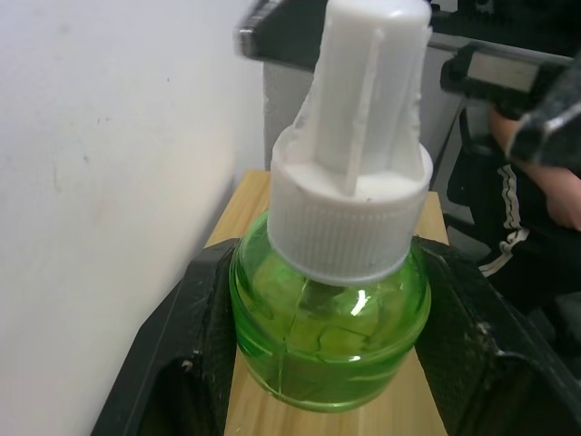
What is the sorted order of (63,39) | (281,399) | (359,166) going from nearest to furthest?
(359,166) < (281,399) < (63,39)

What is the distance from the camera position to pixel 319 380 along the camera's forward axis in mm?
68

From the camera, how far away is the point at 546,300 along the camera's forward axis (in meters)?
0.872

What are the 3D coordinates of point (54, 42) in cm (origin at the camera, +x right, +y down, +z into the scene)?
(-14.0, -10.5, 21.4)

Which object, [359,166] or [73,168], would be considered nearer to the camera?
[359,166]

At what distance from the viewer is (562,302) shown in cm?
90.6

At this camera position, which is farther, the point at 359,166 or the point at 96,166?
the point at 96,166

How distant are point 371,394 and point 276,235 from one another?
4.1cm

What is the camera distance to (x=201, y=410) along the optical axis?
0.060 meters

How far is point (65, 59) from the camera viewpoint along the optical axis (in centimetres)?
22.4

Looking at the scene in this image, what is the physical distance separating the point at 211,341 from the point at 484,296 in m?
0.049

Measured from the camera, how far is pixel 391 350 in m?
0.067

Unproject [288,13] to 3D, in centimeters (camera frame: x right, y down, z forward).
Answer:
(0.0, -4.6, 8.1)

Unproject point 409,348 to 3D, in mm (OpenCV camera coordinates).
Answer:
(24, 26, 70)

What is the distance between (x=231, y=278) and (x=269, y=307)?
0.011 metres

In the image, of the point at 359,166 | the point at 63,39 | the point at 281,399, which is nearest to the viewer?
the point at 359,166

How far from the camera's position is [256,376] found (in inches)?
3.08

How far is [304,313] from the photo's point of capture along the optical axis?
64 mm

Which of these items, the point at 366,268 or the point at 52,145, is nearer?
the point at 366,268

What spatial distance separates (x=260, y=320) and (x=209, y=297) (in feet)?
0.034

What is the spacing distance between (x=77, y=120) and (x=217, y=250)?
213 millimetres

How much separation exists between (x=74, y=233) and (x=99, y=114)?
87 millimetres

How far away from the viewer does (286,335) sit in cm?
6.5
